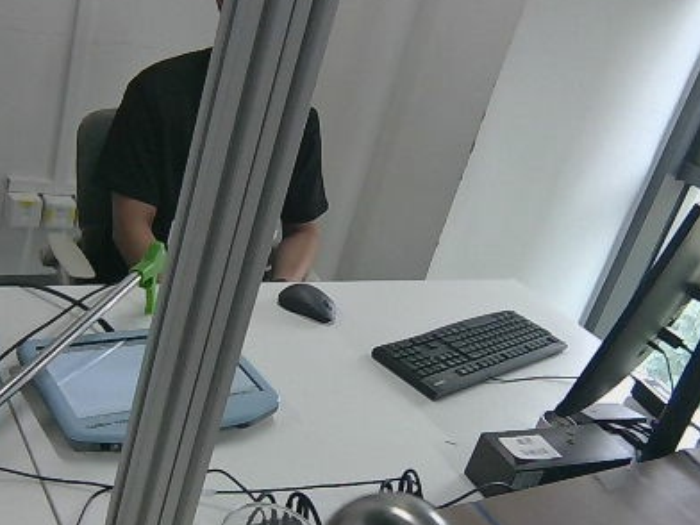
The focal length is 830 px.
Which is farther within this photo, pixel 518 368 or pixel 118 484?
pixel 518 368

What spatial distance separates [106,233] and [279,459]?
0.832 metres

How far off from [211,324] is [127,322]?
75.2cm

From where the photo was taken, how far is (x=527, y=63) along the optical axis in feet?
7.583

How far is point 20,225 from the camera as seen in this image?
2.505 metres

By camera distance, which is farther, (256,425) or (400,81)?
(400,81)

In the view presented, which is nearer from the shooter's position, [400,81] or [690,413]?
[690,413]

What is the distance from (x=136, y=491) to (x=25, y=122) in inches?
79.94

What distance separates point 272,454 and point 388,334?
578 millimetres

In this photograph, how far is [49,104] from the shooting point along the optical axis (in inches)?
94.76

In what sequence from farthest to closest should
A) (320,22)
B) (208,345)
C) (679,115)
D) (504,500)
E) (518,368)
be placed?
(679,115) > (518,368) > (504,500) > (208,345) > (320,22)

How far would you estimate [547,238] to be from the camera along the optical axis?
269.8 centimetres

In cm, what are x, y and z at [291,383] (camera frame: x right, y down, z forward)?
(-9.3, 19.4, 132.4)

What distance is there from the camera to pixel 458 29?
2.482m

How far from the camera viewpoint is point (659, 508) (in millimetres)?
1137

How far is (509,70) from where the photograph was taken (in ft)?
7.662

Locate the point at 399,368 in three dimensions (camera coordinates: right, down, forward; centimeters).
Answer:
(8.5, 18.4, 143.0)

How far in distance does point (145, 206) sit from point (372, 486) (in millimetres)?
856

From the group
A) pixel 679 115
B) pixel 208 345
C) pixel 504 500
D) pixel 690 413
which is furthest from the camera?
pixel 679 115

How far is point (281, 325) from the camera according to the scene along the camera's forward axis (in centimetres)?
151.9

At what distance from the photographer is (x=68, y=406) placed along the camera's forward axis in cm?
102.7

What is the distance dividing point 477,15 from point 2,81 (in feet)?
4.429

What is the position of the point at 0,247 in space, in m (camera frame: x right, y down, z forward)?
(-1.062, -0.046, 2.509)
